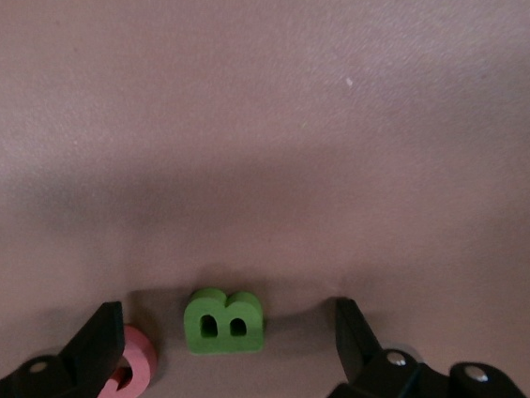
Question: To aim at the pinkish red letter seen at x=131, y=364, where should the TCP go, across and up or down (cm)?
Answer: Left: 4.0 centimeters and down: 1.8 centimeters

Question: What depth does the camera see the pinkish red letter seen at x=131, y=364 at (cm)?
Answer: Approx. 15.1 centimeters

